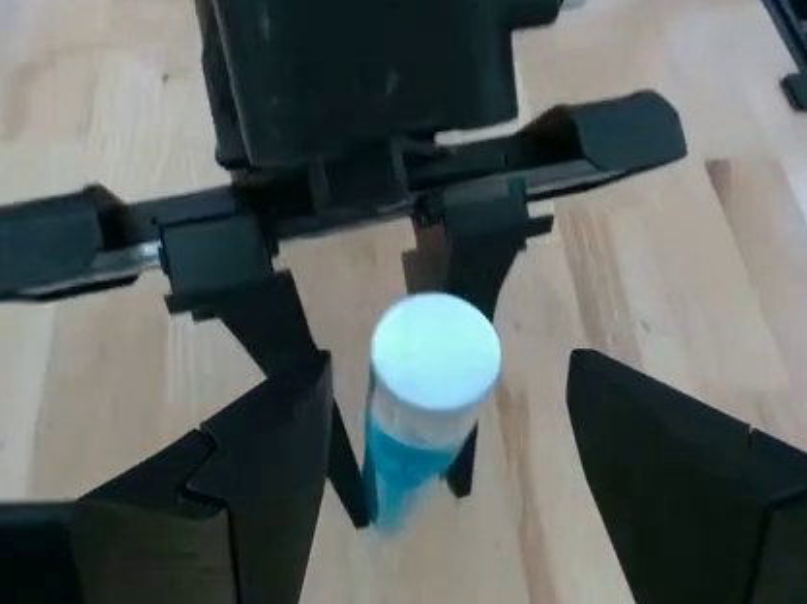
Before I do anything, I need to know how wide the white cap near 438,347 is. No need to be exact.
about 0.02 metres
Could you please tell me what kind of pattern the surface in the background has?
Wood grain in pale planks
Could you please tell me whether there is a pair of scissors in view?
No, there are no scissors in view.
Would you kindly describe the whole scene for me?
A small clear container with a white top and something blue inside is between the dark fingers of a gripper. More black gripper parts reach in from the lower left and lower right. Everything is seen above a light wooden surface.
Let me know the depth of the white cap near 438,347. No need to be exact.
about 0.11 metres
